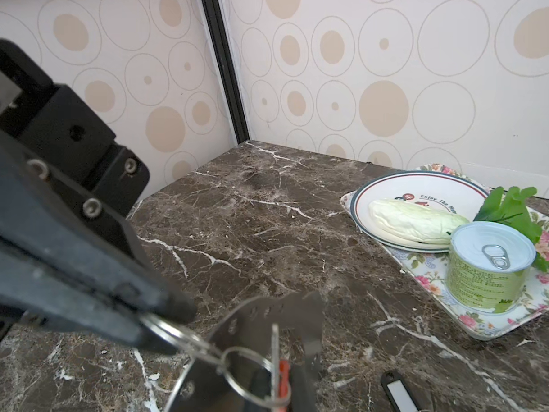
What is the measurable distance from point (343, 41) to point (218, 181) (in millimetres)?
381

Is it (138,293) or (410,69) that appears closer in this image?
(138,293)

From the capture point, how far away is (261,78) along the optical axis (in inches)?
31.23

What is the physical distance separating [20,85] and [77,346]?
39.3 centimetres

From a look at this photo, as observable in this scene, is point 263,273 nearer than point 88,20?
Yes

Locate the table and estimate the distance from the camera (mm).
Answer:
[245,235], 517 mm

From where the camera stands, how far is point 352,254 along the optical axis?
43.5 centimetres

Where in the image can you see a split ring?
(191, 341)

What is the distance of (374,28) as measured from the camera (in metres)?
0.551

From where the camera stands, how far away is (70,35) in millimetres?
593

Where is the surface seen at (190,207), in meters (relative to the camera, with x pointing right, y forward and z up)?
(-0.174, 0.633, -0.003)

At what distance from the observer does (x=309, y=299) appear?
381 millimetres

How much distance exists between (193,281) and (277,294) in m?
0.134

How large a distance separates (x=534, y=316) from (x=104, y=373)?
0.472 meters

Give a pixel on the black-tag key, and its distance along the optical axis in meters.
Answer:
(402, 398), 0.270 meters

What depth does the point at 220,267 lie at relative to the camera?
1.525ft

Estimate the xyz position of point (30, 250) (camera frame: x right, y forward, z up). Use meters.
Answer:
(-0.054, 0.067, -0.009)

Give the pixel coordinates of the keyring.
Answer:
(275, 361)

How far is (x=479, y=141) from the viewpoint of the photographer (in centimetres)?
52.0

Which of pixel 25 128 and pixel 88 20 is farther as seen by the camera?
pixel 88 20

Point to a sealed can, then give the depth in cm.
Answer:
(488, 268), 29.3 cm

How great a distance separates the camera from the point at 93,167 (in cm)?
12.9
